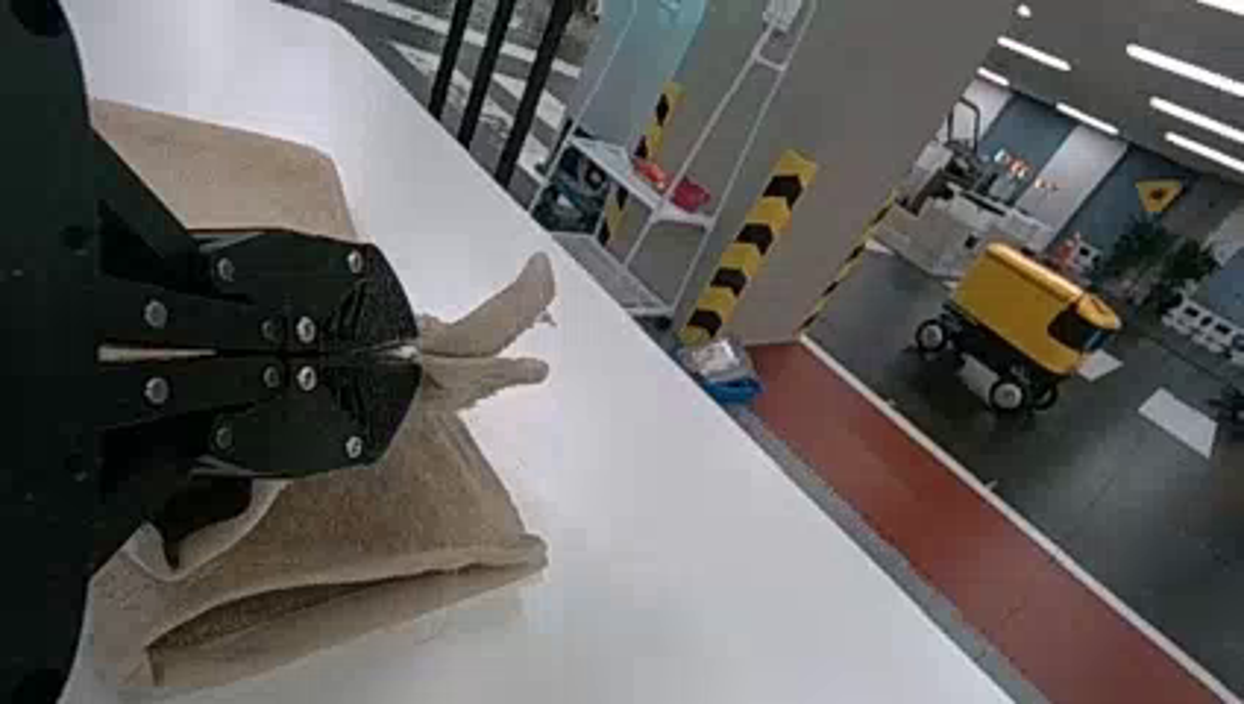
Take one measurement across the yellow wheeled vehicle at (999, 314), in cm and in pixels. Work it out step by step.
Actual size ≈ 73.3 cm
Edge pixels: (961, 282), (1068, 373)
Size in pixels = √((1068 − 961)² + (373 − 282)²) = 140 px
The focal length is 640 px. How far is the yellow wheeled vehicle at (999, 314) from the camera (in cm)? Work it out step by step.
Distance from the camera = focal length × actual size / size in pixels = 640 × 73.3 / 140 = 335.1 cm
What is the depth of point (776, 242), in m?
2.318
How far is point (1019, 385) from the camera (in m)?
3.484
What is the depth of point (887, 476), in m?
2.339
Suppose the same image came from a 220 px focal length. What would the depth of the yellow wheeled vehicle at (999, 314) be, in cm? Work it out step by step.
Distance from the camera = focal length × actual size / size in pixels = 220 × 73.3 / 140 = 115.2 cm
